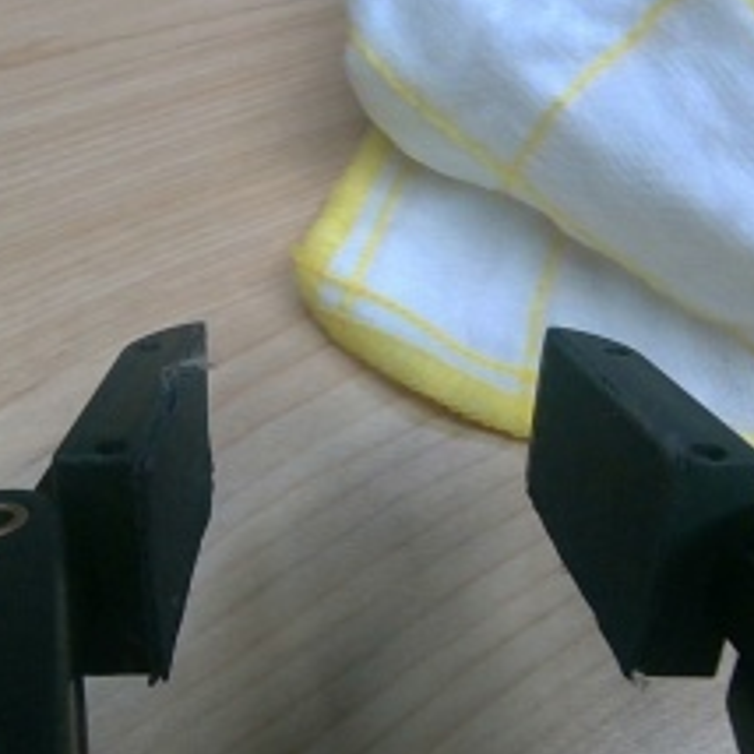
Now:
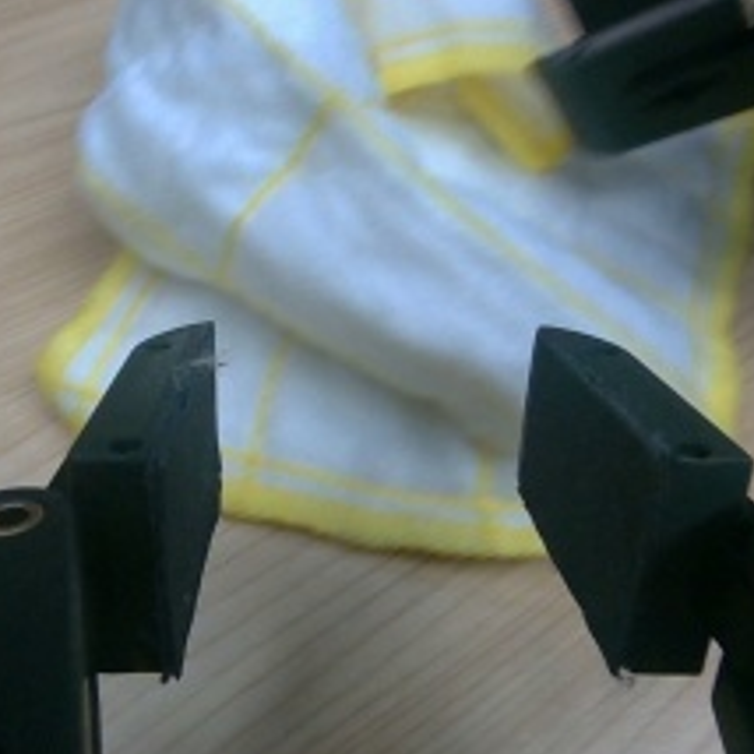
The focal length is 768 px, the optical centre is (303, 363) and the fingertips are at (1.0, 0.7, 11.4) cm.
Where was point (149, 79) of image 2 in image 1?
out of view
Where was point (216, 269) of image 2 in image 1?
[512, 160]
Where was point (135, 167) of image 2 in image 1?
[430, 41]
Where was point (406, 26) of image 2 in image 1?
out of view
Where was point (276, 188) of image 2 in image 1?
[610, 66]
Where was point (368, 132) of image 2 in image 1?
[739, 2]
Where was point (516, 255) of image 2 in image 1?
out of view
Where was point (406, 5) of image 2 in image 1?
out of view
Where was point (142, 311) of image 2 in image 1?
[396, 210]
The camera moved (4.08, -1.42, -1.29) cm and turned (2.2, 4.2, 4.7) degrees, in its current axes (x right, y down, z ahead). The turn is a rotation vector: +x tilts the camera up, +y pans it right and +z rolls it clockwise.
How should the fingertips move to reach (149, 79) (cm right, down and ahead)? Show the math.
Same point in image 1: out of view, so can't triangulate
Depth by eye ≈ 14.9 cm
Right of the camera = (x - centre x) × depth / focal length = (149 - 303) × 14.9 / 768 = -3.0 cm
Down from the camera = (y - centre y) × depth / focal length = (79 - 363) × 14.9 / 768 = -5.5 cm
From the fingertips = (right, down, depth) - fingertips = (-3.0, -5.5, 14.9) - (1.0, 0.7, 11.4) = (-4.0, -6.2, 3.5) cm
Would closing now pinch that exact spot? no
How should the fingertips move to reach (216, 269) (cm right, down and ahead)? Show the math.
Same point in image 1: (512, 160)
Lens distortion: small
With the camera's turn undone = (512, 160) rotated by (-2.2, -4.2, -4.7) degrees = (435, 181)
Disparity in x = 435 - 216 = 219 px
Pixels from centre = 435 - 303 = 132 px
Depth = (focal length × move right - pixels from centre × move ahead) / disparity = (768 × 4.08 - 132 × (-1.29)) / 219 = (3133.44 - (-170.28)) / 219 = 3303.72 / 219 = 15.1 cm
Right of the camera = (x - centre x) × depth / focal length = (216 - 303) × 15.1 / 768 = -1.7 cm
Down from the camera = (y - centre y) × depth / focal length = (269 - 363) × 15.1 / 768 = -1.8 cm
From the fingertips = (right, down, depth) - fingertips = (-1.7, -1.8, 15.1) - (1.0, 0.7, 11.4) = (-2.7, -2.5, 3.7) cm
Would closing now pinch that exact spot? no
